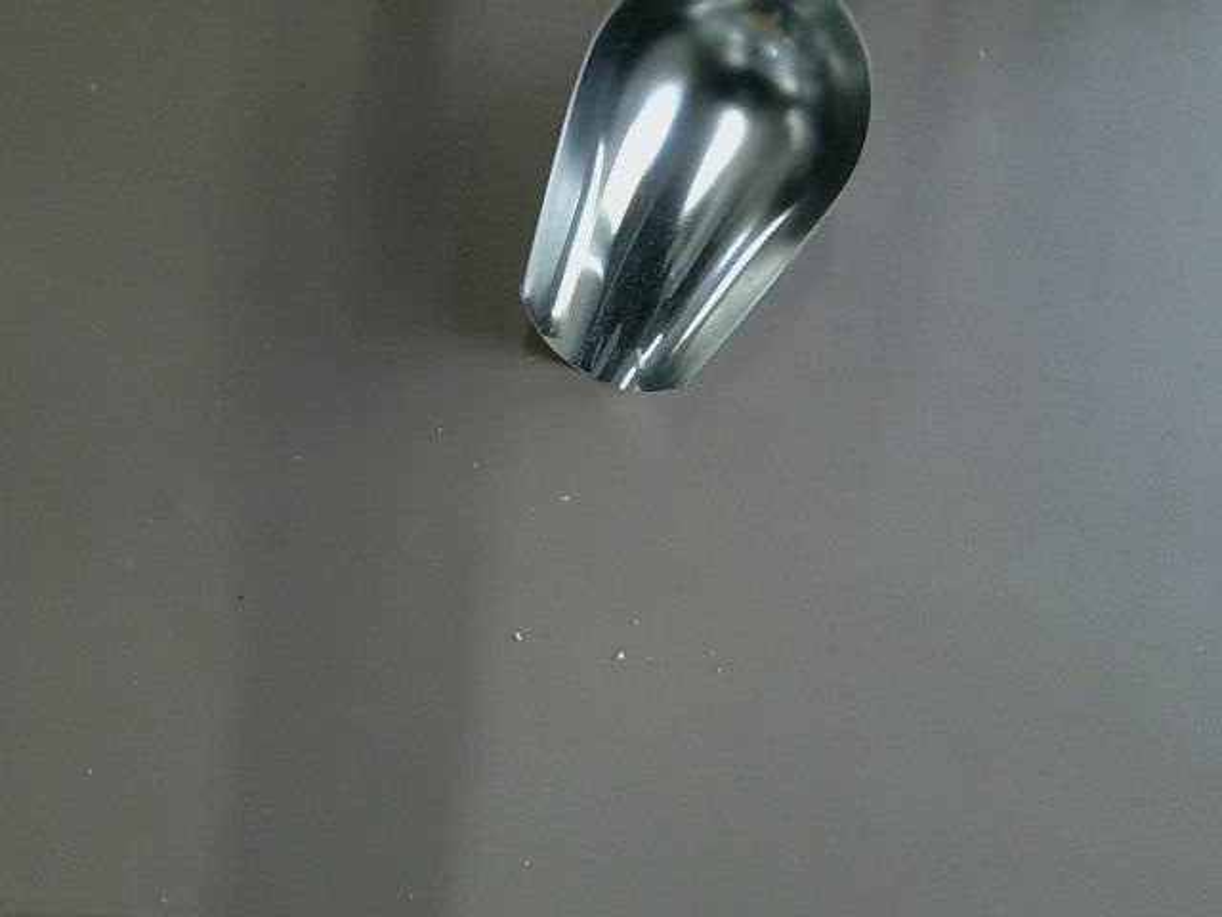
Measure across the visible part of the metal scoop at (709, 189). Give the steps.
Physical span ≈ 9.2 cm
Opposite edges: (557, 147), (817, 219)
Span in the image = √((817 − 557)² + (219 − 147)²) = 270 px
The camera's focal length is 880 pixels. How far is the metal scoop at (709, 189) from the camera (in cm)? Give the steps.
Depth = focal length × physical span / span in the image = 880 × 9.2 / 270 = 30.0 cm
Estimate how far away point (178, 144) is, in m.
0.33
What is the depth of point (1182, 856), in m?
0.34
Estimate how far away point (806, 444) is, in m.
0.33
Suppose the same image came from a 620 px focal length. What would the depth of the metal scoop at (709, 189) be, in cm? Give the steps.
Depth = focal length × physical span / span in the image = 620 × 9.2 / 270 = 21.1 cm
